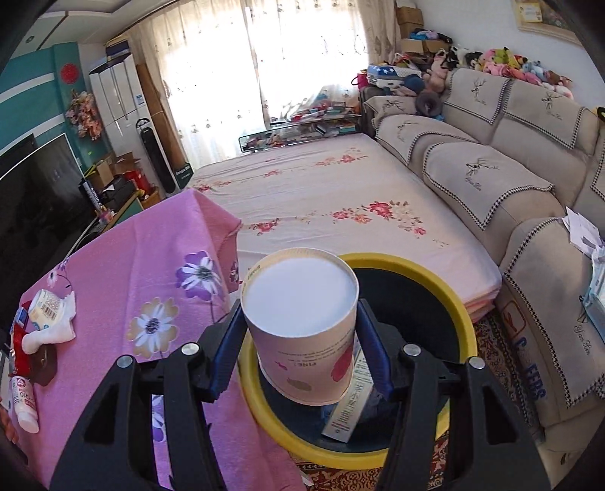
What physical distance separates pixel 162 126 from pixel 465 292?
294.3 centimetres

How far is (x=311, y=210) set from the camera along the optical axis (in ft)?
4.046

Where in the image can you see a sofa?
(511,170)

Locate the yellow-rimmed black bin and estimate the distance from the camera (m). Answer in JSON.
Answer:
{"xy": [450, 291], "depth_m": 0.210}

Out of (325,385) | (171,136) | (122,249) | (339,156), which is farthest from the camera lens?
(171,136)

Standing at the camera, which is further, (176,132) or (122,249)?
(176,132)

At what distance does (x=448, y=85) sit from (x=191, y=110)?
8.728ft

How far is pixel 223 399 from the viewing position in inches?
5.50

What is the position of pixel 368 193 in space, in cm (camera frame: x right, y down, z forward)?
(39.0, -30.4, 126.8)

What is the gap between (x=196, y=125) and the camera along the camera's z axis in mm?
2254

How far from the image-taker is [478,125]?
1.107m

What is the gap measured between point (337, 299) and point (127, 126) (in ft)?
8.777

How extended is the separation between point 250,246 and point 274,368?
1015 mm

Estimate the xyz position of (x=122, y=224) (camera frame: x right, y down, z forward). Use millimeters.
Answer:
(-321, -40, 328)

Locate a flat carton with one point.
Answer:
(350, 400)

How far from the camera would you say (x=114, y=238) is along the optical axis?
1.029ft

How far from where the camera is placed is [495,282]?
66.0 centimetres

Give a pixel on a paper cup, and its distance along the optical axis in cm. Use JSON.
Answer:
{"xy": [303, 329], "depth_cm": 9.0}

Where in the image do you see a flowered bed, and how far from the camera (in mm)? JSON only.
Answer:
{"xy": [340, 204], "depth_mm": 1227}

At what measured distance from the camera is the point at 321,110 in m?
2.192

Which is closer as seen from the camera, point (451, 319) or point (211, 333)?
point (211, 333)

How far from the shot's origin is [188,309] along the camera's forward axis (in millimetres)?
201
